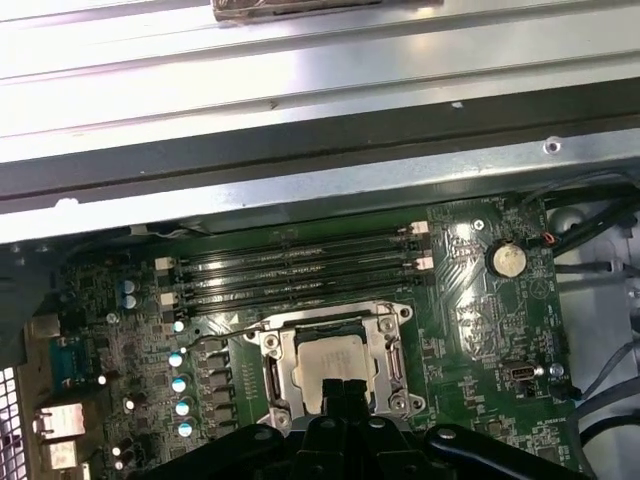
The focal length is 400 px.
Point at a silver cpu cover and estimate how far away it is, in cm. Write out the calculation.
Pixel: (345, 342)
Opposite edges: (264, 375), (402, 357)
Span in the image = √((402 − 264)² + (375 − 357)²) = 139 px
Physical span ≈ 8.2 cm
Distance = focal length × physical span ÷ span in the image = 400 × 8.2 ÷ 139 = 23.6 cm
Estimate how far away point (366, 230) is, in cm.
23.9
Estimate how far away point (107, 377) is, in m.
0.232
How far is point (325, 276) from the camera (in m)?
0.239
